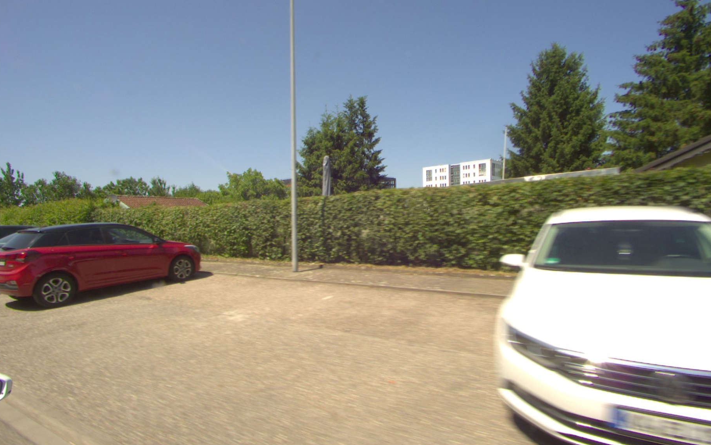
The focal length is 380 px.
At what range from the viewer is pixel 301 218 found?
1092 cm

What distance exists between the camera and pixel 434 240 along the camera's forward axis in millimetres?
8830

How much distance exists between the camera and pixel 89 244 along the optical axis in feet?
24.9

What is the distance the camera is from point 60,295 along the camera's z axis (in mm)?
7326

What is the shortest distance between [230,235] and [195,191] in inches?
779

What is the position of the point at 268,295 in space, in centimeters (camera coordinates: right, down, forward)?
(-164, 133, 721)

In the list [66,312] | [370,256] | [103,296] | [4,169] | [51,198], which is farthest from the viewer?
[4,169]

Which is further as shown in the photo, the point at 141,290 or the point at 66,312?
the point at 141,290

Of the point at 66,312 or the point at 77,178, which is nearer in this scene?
the point at 66,312

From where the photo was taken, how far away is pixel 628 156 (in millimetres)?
17743

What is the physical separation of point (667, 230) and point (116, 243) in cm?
916

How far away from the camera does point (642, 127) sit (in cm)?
1719

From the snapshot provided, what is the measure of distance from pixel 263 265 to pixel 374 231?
12.4 ft

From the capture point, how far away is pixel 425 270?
8988mm

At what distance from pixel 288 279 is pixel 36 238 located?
483 centimetres

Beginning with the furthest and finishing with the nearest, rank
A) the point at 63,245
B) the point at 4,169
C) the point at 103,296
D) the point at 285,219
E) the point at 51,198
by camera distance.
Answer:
the point at 4,169 > the point at 51,198 > the point at 285,219 > the point at 103,296 > the point at 63,245

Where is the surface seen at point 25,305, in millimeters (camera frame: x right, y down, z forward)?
(-6287, 1512, 7201)

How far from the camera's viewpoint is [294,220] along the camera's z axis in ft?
31.8

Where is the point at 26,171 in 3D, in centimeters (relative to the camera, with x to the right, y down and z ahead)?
(-2849, -423, 3292)

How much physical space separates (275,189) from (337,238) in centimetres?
3740

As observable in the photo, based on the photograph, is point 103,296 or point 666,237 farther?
point 103,296

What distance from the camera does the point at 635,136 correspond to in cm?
1937

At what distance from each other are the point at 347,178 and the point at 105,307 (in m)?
25.6
